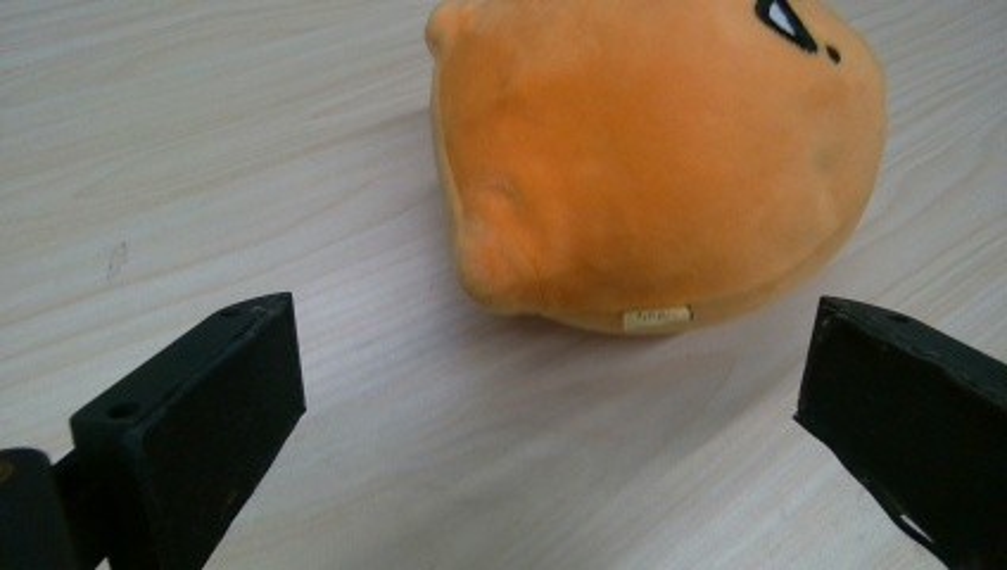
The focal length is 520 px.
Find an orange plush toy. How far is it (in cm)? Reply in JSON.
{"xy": [659, 127], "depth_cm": 12.6}
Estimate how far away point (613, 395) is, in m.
0.186
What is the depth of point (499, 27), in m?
0.147
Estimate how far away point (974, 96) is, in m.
0.285
